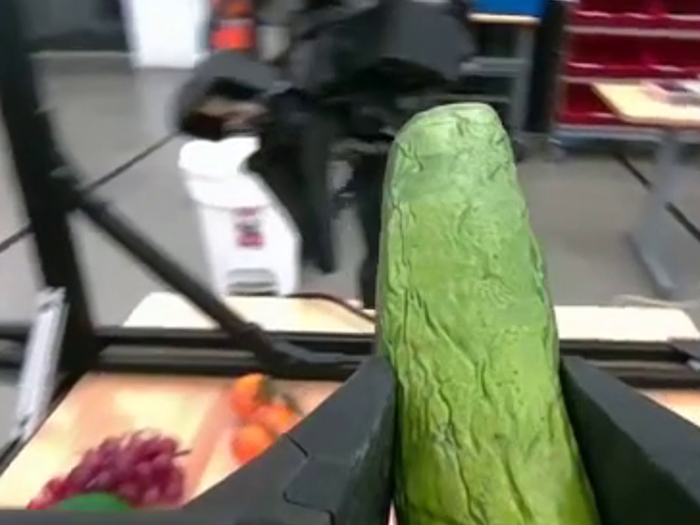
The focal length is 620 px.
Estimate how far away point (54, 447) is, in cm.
59.3
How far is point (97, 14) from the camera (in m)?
5.461
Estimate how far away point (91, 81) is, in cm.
555.3
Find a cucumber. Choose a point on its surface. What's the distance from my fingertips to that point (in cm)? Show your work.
Where the fingertips would meet: pixel (472, 380), depth ≈ 10.9 cm
Cucumber: pixel (497, 514), depth ≈ 8.1 cm
Ahead = object depth - fingertip depth = 8.1 - 10.9 = -2.8 cm
Right of the fingertips ≈ 0.1 cm
Down from the fingertips ≈ 1.3 cm
Straight-line distance = √(ahead² + right² + down²) = √((-2.8)² + 0.1² + 1.3²) = 3.1 cm
